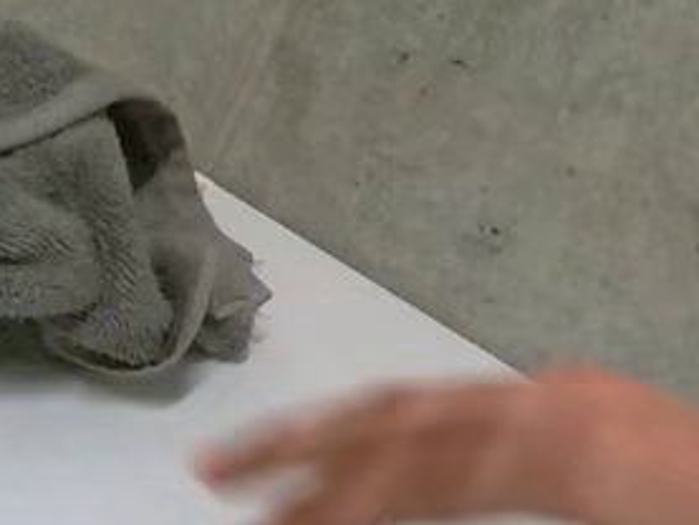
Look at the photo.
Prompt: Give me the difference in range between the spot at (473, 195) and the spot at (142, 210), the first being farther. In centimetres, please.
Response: about 21.9 cm

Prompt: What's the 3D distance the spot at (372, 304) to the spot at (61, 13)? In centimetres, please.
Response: about 33.5 cm

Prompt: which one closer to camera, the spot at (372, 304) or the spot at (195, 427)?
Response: the spot at (195, 427)

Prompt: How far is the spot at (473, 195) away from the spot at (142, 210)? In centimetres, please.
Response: about 28.5 cm

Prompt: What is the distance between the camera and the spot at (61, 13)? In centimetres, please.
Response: about 76.6 cm

